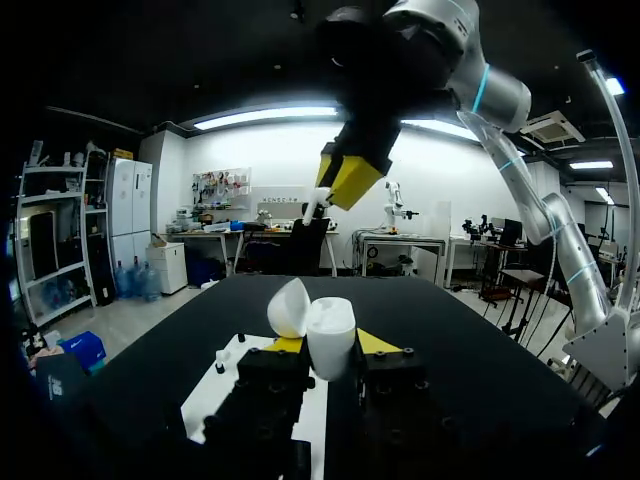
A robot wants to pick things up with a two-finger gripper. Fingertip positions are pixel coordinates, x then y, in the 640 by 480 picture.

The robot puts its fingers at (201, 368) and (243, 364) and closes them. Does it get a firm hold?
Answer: Yes

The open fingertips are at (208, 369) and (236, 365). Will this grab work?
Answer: Yes

